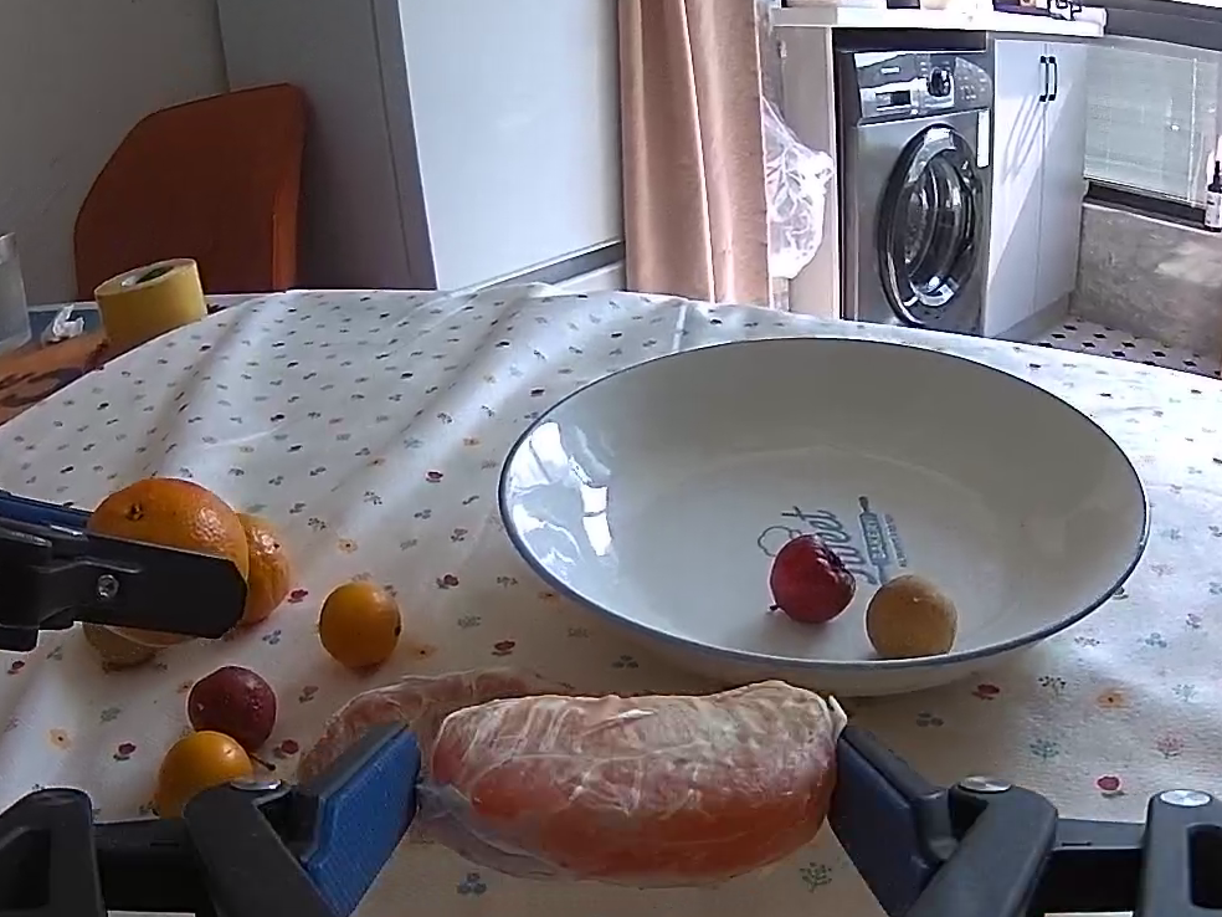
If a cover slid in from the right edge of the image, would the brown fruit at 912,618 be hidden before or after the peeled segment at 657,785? before
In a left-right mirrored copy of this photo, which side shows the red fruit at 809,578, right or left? left
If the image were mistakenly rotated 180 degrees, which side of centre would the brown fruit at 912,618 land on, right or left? left
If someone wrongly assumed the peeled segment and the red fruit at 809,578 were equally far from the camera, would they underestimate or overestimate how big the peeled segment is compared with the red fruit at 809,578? overestimate
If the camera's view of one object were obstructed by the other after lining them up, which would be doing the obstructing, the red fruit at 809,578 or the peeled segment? the peeled segment
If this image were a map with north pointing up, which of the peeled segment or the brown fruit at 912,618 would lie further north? the brown fruit
